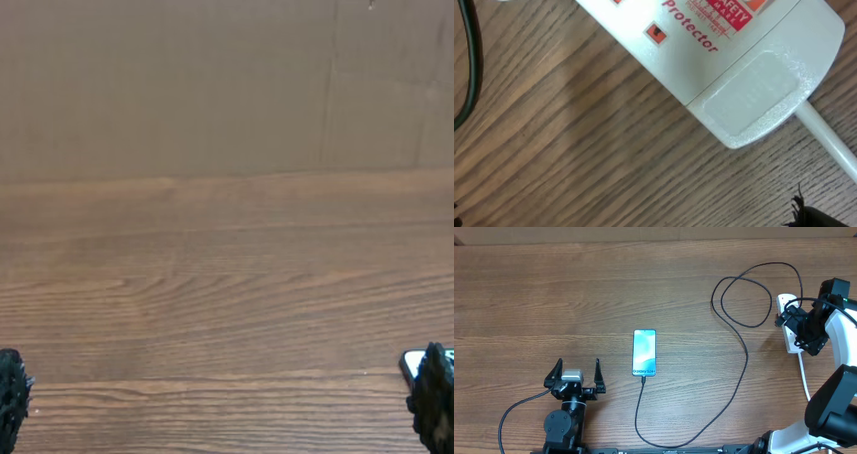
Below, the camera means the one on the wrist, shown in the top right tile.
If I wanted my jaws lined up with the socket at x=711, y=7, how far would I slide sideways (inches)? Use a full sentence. Measured left/right from the fingertips, the socket at x=711, y=7 sits 1.3 in right.
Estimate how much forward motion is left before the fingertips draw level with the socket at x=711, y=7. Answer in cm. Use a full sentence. The fingertips would come level with the socket at x=711, y=7 after a forward move of 6.1 cm.
